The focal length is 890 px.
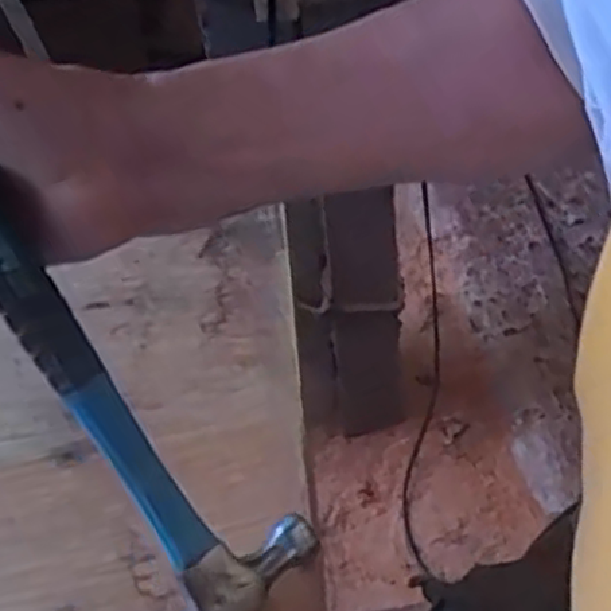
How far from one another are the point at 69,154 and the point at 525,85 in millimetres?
193

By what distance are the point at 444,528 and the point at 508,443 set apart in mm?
171

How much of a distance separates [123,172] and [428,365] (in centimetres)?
117.2

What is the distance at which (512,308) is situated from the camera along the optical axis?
1531 mm

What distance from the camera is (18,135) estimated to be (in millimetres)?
354

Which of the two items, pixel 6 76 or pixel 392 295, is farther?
pixel 392 295

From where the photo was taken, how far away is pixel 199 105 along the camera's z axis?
377 mm

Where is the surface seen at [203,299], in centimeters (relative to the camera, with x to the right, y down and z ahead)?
(-6.4, -0.4, 56.9)

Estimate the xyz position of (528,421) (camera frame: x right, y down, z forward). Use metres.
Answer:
(0.350, 0.183, 1.378)

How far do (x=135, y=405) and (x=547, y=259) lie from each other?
3.954ft

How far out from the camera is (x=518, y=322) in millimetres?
1501

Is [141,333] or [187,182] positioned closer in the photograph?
[187,182]

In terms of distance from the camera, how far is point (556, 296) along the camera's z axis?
153.0cm

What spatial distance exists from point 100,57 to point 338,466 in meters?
0.857

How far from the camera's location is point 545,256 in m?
1.592

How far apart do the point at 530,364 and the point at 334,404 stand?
33.3 centimetres

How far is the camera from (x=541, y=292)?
1.545 m

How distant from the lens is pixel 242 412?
51.3 cm

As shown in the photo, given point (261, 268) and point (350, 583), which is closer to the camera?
point (261, 268)

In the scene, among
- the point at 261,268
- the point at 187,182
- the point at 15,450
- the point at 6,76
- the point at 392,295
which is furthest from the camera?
the point at 392,295

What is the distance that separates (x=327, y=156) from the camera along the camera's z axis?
394 millimetres

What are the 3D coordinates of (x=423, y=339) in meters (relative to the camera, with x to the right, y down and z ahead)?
(0.210, 0.061, 1.574)

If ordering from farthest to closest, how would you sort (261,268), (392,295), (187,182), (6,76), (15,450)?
(392,295)
(261,268)
(15,450)
(187,182)
(6,76)
